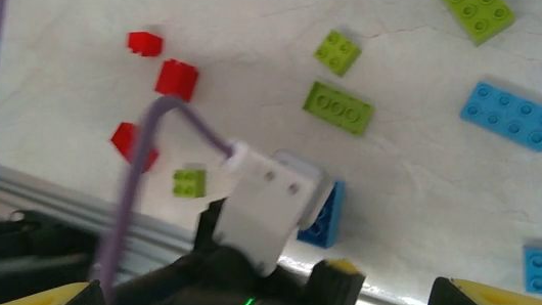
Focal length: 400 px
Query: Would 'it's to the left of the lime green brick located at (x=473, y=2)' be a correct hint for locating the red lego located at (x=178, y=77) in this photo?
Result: yes
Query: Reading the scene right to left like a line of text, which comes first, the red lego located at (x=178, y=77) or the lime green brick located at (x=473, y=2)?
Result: the lime green brick
